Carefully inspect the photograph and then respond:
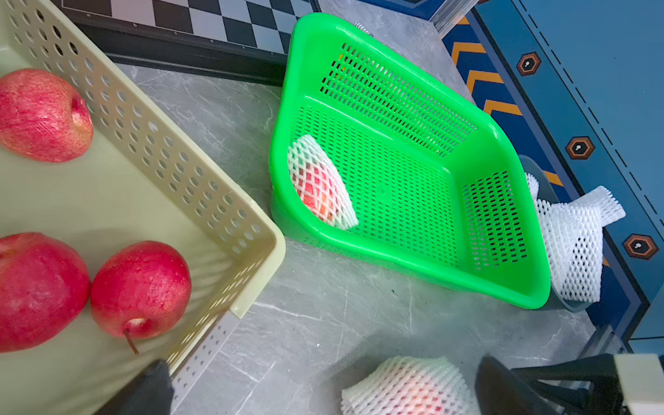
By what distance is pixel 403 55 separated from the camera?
24.49 inches

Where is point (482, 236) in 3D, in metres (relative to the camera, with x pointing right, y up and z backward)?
(0.220, -0.039, -0.466)

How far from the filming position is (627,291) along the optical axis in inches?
24.13

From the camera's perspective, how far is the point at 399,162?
1.561 feet

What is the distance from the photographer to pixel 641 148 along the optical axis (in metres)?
0.566

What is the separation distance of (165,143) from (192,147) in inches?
1.04

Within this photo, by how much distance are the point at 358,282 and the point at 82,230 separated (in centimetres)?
25.9

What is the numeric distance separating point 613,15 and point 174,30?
28.76 inches

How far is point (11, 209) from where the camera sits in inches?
8.70

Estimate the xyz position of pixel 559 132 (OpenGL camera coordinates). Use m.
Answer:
(0.472, 0.147, -0.657)

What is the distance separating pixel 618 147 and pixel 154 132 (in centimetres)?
75.8

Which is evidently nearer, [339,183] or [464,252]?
[339,183]

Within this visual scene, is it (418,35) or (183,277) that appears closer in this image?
(183,277)

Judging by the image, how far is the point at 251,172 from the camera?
0.340 metres

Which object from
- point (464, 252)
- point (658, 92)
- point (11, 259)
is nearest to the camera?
point (11, 259)

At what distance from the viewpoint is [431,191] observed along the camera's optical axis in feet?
1.606

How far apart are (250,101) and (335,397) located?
0.313m

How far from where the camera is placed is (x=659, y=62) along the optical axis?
53.1 cm

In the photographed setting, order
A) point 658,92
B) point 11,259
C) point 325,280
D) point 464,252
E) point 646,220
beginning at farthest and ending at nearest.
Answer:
1. point 646,220
2. point 658,92
3. point 464,252
4. point 325,280
5. point 11,259

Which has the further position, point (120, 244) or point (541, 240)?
point (541, 240)

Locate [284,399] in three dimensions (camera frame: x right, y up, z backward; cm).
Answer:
(-4.1, -15.4, -27.4)

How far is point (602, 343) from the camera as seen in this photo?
0.597m

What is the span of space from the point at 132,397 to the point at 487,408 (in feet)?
0.315
